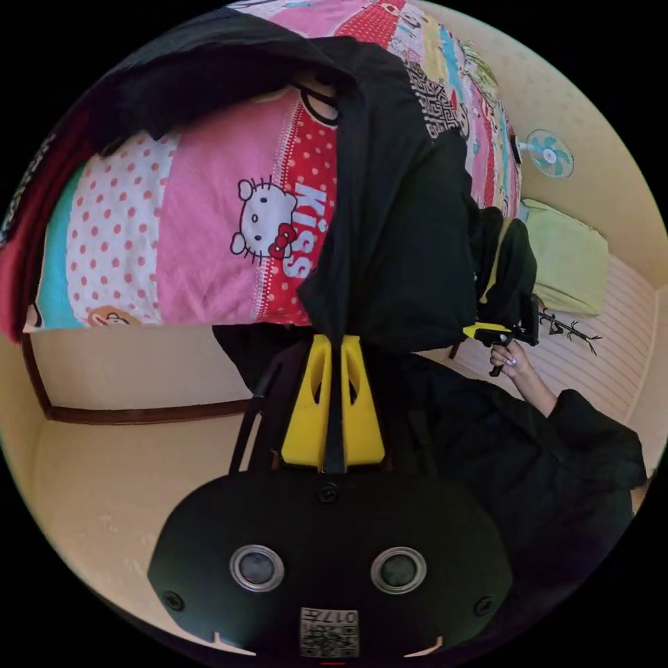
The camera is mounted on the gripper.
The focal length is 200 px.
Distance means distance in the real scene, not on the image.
Query: Based on this photo, what's the distance between the point at (x=319, y=194) and the point at (x=181, y=298)? Answer in a sentence.
Result: The estimated distance from the point at (x=181, y=298) to the point at (x=319, y=194) is 208mm.
Query: Are the camera and the point at (x=213, y=426) less than 2000mm apart?
Result: yes
Query: How far does the camera sit from the point at (x=321, y=179)? Answer in a sentence.
Result: From where the picture was taken, the point at (x=321, y=179) is about 202mm away.
Query: If I'm looking through this camera, how far away is the point at (x=181, y=298)? Answer in a sentence.
Result: The point at (x=181, y=298) sits 178mm from the camera.
Query: Need the farther of the point at (x=319, y=194) and the point at (x=193, y=213) from the camera. Answer in a sentence.
Result: When the point at (x=319, y=194) and the point at (x=193, y=213) are compared by camera distance, the farther is the point at (x=319, y=194).
Query: By what amount is the point at (x=207, y=348) deeper than the point at (x=204, y=232)? Answer in a sentence.
Result: The difference in camera distance, the point at (x=207, y=348) minus the point at (x=204, y=232), is 671mm.
